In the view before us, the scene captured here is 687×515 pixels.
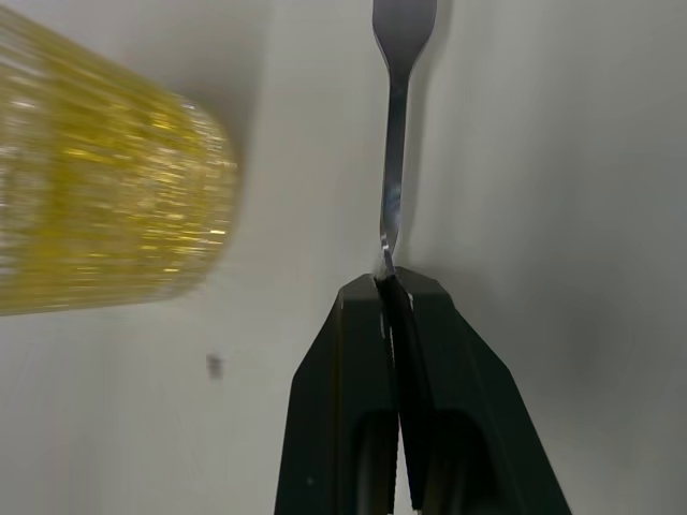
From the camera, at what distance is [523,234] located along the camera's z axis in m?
0.093

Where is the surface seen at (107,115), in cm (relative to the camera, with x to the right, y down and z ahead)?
(-5.3, -3.1, 9.4)

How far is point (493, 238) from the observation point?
0.095 metres

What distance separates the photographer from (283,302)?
11.4 centimetres

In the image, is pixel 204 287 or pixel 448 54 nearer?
pixel 448 54

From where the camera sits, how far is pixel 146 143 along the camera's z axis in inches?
3.99

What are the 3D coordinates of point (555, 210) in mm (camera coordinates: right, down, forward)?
(46, -9, 91)

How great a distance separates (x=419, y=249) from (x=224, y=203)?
5.8cm

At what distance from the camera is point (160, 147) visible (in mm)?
105

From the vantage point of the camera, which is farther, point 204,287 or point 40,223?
point 204,287

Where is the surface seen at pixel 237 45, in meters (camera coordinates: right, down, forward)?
(-0.032, -0.062, 0.126)

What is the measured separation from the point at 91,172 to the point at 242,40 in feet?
0.206

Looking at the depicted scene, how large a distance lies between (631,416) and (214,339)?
103mm

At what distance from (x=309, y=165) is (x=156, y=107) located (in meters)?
0.041

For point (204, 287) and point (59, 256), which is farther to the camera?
point (204, 287)

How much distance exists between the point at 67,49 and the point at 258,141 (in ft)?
0.159

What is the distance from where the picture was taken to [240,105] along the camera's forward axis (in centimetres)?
12.5

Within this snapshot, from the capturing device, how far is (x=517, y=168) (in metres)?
0.094

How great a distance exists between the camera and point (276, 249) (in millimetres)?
117

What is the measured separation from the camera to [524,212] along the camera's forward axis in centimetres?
9.3

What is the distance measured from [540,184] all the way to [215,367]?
9.8cm
